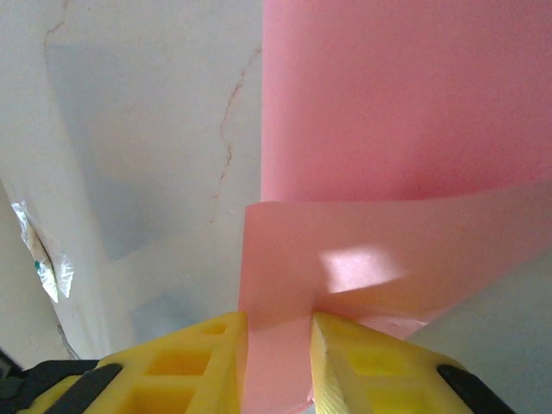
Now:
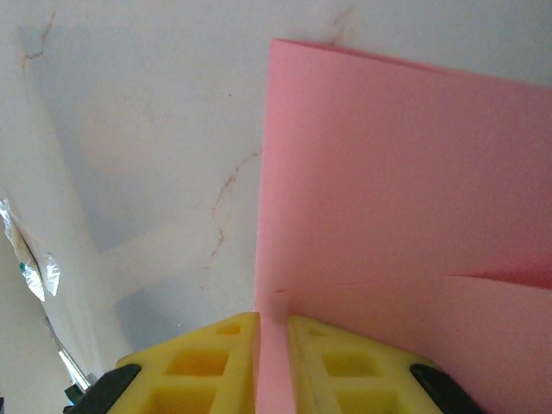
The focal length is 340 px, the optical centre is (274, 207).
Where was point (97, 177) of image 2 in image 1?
[111, 141]
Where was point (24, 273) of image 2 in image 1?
[39, 271]
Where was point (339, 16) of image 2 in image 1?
out of view
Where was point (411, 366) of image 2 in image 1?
on the gripper
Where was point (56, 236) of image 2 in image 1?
[70, 224]
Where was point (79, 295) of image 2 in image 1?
[92, 284]
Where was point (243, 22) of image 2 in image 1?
out of view
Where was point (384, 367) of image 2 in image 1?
on the gripper
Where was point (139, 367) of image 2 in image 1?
on the gripper
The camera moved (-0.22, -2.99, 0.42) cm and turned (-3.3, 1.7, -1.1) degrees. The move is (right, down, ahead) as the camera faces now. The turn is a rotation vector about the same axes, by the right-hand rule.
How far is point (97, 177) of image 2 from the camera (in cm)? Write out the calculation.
In image 1: (111, 141)
Lens distortion: small
With the camera's turn undone = (111, 141) rotated by (3.3, -1.7, 1.1) degrees = (98, 116)
Shift in y = 116 − 177 = -61 px
Pixels from centre = 116 − 207 = -91 px
Depth = (focal length × move down − pixels from centre × move ahead) / shift = (340 × (-2.99) − (-91) × 0.42) / (-61) = (-1016.6 − (-38.22)) / (-61) = -978.38 / (-61) = 16.0 cm
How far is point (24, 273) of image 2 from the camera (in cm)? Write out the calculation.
In image 1: (39, 271)
Lens distortion: small
With the camera's turn undone = (39, 271) rotated by (3.3, -1.7, 1.1) degrees = (25, 247)
Shift in y = 247 − 273 = -26 px
Pixels from centre = 247 − 207 = 40 px
Depth = (focal length × move down − pixels from centre × move ahead) / shift = (340 × (-2.99) − 40 × 0.42) / (-26) = (-1016.6 − 16.8) / (-26) = -1033.4 / (-26) = 39.7 cm
